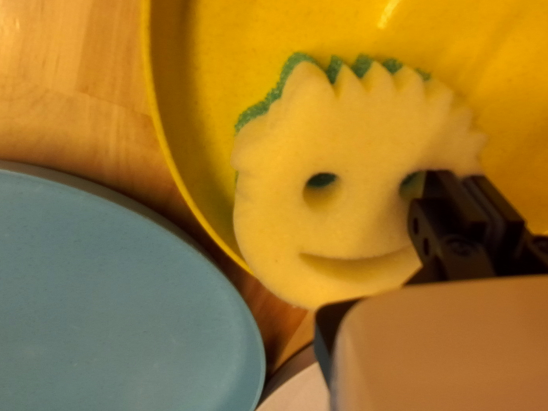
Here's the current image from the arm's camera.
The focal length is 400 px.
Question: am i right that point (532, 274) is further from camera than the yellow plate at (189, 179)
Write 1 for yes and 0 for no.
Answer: 0

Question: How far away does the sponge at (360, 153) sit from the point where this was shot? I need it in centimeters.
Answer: Approximately 14.2 cm.

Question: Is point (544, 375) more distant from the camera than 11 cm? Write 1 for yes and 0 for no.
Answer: 0

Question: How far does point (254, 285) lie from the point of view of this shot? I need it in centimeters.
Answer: It's 22.0 cm away.

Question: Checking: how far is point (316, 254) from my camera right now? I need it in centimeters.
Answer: I'd say 16.0 cm.

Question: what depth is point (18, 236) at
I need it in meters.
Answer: Roughly 0.186 m.

